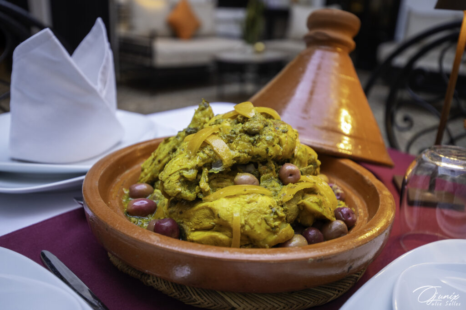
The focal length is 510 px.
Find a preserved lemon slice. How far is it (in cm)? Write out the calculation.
Pixel: (237, 191)
Endpoints: (202, 198), (271, 192)
Size in the image = sqrt((271 - 202)**2 + (198 - 192)**2) = 69 px
Real size ~ 6.0 cm
Depth = focal length * real size / size in the image = 510 * 6.0 / 69 = 44.3 cm
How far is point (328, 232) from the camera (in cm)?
46.0
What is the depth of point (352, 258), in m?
0.41
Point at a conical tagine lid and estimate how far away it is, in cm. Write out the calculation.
Pixel: (327, 92)
Endpoints: (309, 16), (346, 156)
Size in the image = sqrt((346 - 309)**2 + (156 - 16)**2) = 145 px
Real size ~ 17.9 cm
Depth = focal length * real size / size in the image = 510 * 17.9 / 145 = 63.0 cm
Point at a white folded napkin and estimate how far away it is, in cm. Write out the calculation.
Pixel: (63, 98)
Endpoints: (52, 162), (97, 19)
Size in the image = sqrt((97 - 52)**2 + (162 - 19)**2) = 150 px
Real size ~ 17.0 cm
Depth = focal length * real size / size in the image = 510 * 17.0 / 150 = 57.8 cm
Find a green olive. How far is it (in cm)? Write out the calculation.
Pixel: (294, 241)
Endpoints: (279, 245), (306, 239)
Size in the image = sqrt((306 - 279)**2 + (245 - 239)**2) = 28 px
Real size ~ 2.3 cm
Depth = focal length * real size / size in the image = 510 * 2.3 / 28 = 41.9 cm
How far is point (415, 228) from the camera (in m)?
0.55
